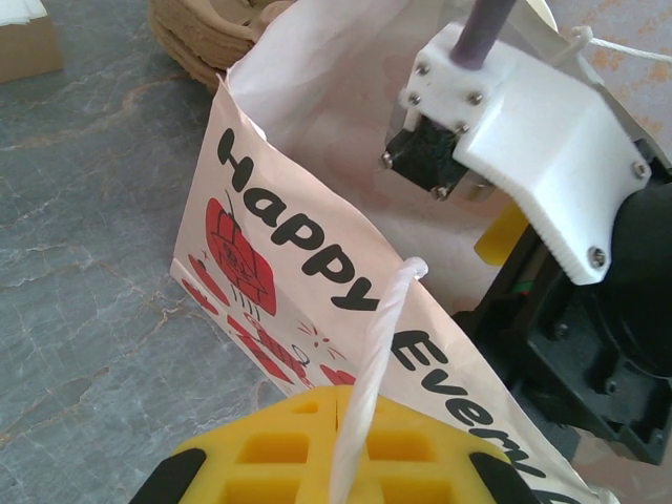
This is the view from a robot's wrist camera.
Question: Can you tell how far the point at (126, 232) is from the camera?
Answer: 32.2 centimeters

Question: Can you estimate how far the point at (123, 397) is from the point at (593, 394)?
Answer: 29.4 centimeters

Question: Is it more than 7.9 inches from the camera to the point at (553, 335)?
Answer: no

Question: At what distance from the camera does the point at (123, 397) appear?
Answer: 29.5 centimeters

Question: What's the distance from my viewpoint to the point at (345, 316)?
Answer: 13.7 centimeters

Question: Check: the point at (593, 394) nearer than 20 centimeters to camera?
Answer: yes

